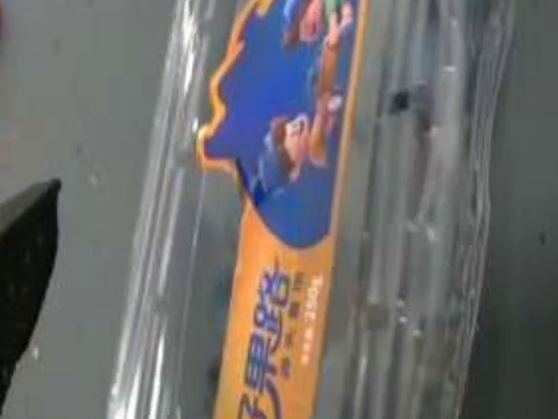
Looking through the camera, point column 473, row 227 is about 0.16 m away.
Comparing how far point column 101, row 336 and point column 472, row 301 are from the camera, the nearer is point column 472, row 301.
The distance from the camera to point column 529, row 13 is 0.17 m.
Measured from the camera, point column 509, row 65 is 0.17 m away.
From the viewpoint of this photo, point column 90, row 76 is 0.31 m away.
